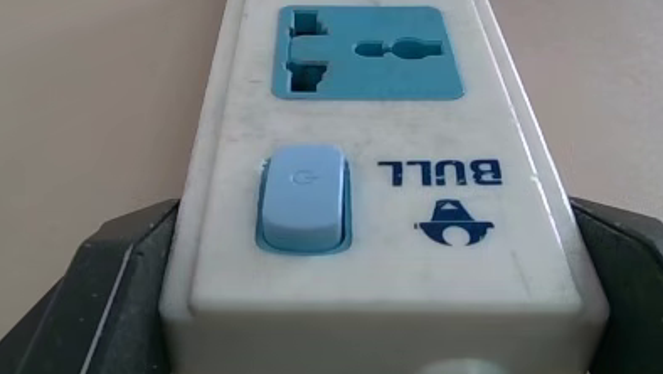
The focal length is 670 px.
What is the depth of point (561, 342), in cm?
8.1
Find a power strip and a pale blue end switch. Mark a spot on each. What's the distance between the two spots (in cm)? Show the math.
Power strip: pixel (379, 253), depth: about 8.6 cm
Pale blue end switch: pixel (303, 192), depth: about 8.9 cm
Gap across the image: about 1.2 cm
Depth gap = 8.9 - 8.6 = 0.3 cm
Straight-line distance = sqrt(gap across the image^2 + depth gap^2) = sqrt(1.2^2 + 0.3^2) = 1.2 cm
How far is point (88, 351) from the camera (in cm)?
6.4
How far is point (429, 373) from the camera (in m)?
0.085
